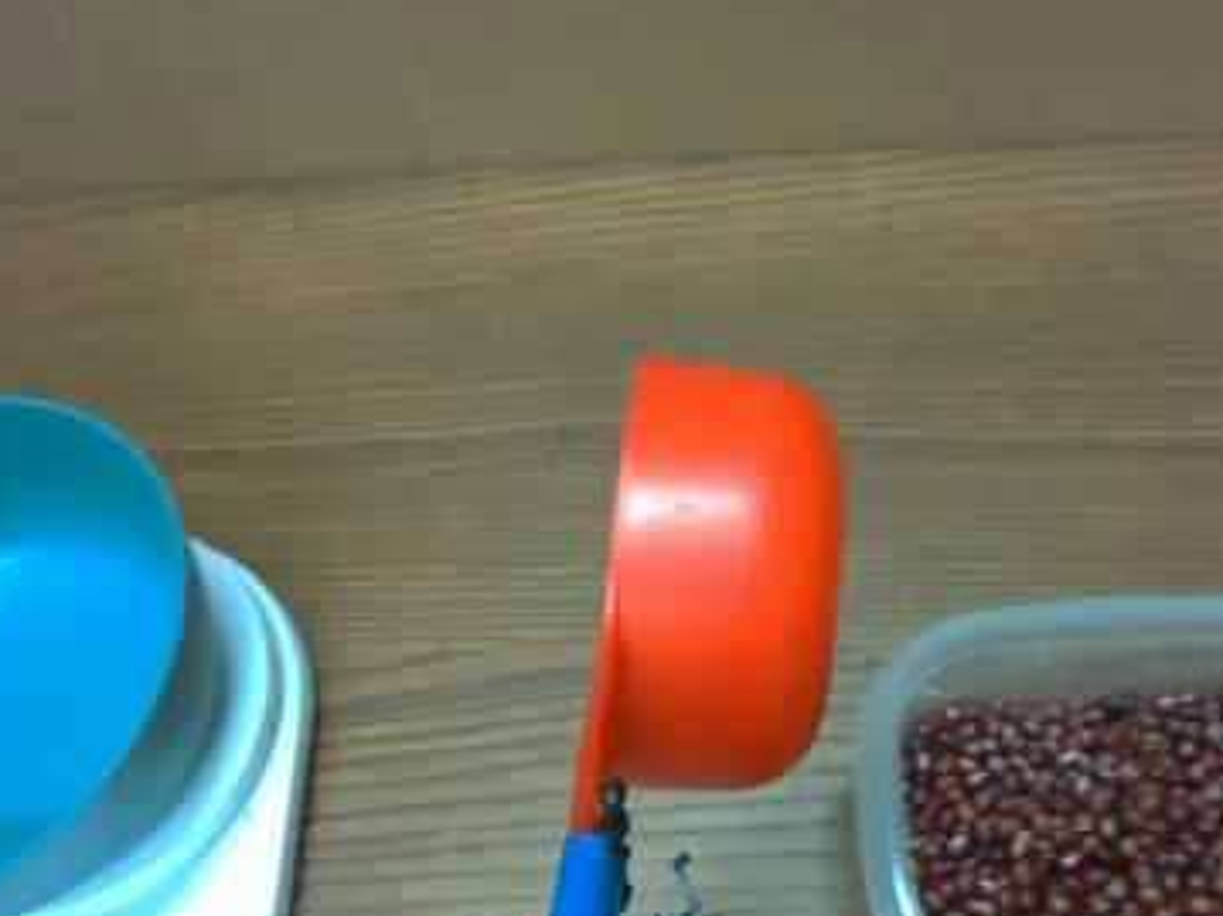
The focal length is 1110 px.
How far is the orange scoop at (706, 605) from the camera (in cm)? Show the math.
Actual size ≈ 2.8 cm
Opposite edges: (609, 592), (831, 624)
Size in the image = √((831 − 609)² + (624 − 592)²) = 224 px
Distance from the camera = focal length × actual size ÷ size in the image = 1110 × 2.8 ÷ 224 = 13.9 cm
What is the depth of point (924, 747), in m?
0.33
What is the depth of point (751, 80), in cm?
48.6
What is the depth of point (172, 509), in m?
0.31
